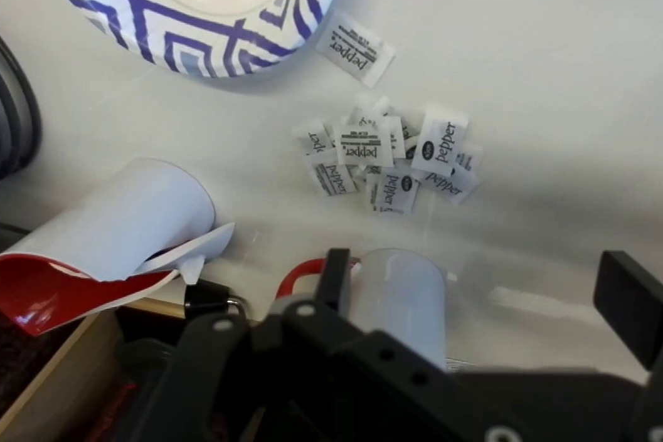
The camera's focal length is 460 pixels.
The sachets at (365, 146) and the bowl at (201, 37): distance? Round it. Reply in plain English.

The bowl at (201, 37) lies at a distance from the sachets at (365, 146) of about 4 inches.

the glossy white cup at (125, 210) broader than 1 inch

yes

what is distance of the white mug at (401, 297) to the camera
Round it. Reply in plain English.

The camera sees the white mug at (401, 297) at a depth of 12 inches.

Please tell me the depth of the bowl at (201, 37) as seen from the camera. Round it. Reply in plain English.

Looking through the camera, the bowl at (201, 37) is about 9 inches away.

